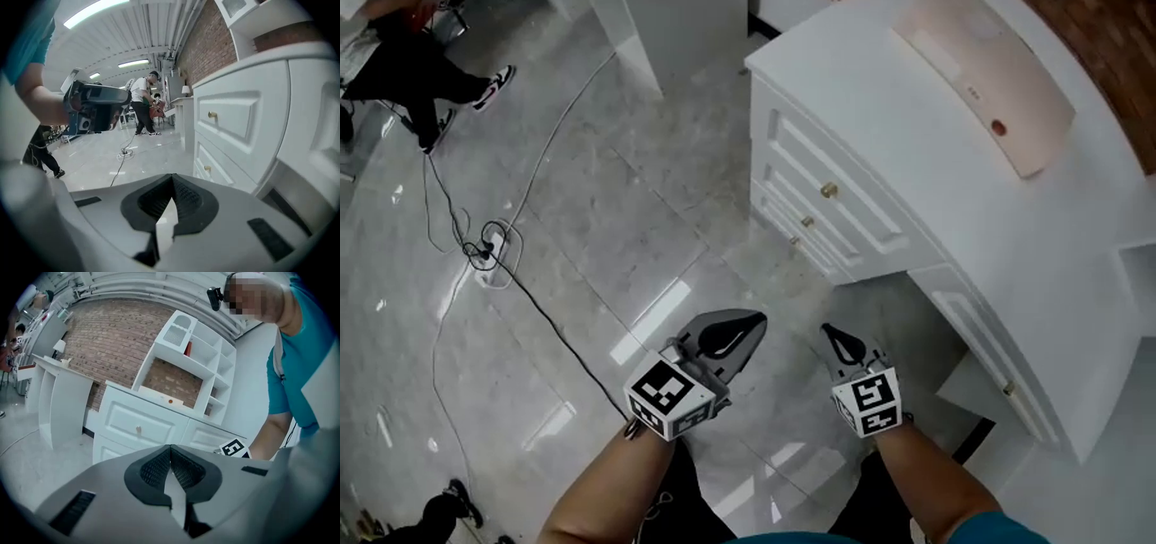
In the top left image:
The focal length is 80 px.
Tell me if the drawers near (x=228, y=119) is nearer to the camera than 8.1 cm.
nope
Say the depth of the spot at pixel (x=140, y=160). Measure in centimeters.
104
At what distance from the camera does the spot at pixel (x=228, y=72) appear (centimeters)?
14
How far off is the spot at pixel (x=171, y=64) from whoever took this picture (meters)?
2.80
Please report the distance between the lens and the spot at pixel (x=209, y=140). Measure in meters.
0.30
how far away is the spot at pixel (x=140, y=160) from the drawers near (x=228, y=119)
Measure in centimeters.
109
